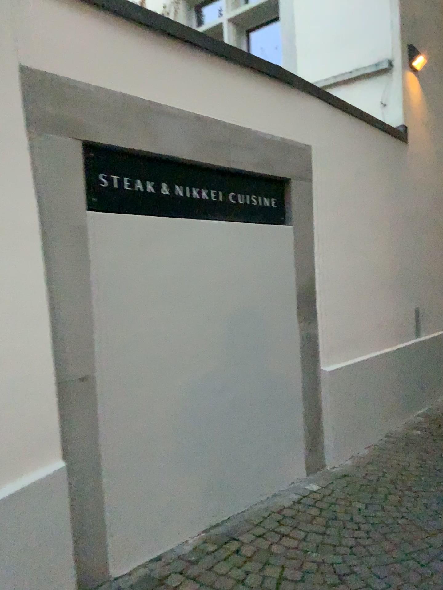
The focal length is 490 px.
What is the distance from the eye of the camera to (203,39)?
2.53 metres

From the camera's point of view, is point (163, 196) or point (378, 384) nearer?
point (163, 196)

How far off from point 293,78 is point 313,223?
0.94m

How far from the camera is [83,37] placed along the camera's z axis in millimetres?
2039

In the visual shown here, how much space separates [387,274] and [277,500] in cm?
237

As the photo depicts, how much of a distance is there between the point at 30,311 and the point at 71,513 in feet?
2.81

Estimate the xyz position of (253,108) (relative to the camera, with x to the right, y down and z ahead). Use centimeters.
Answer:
(19, -105, 285)

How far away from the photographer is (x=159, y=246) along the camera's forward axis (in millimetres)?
2324

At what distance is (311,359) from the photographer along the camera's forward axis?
3207mm

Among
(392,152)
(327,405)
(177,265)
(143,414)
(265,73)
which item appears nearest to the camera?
(143,414)

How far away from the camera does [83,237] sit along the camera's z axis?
2.03 metres

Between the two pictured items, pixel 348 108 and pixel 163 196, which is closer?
pixel 163 196

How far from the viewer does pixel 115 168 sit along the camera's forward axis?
7.23 feet

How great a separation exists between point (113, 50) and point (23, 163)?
0.75m

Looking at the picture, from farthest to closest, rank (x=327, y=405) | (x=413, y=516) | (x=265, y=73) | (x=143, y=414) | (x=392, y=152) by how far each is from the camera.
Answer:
(x=392, y=152), (x=327, y=405), (x=265, y=73), (x=413, y=516), (x=143, y=414)

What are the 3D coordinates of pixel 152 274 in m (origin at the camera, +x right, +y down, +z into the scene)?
(-0.32, -0.07, 2.29)

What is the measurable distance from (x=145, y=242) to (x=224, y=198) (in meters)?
0.64

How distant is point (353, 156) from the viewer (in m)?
3.82

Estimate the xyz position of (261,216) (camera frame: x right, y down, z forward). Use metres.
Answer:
(0.24, -0.43, 2.90)

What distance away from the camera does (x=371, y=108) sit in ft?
15.9

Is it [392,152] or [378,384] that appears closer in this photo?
[378,384]

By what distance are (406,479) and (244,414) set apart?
1134mm

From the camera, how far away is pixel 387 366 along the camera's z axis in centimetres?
417
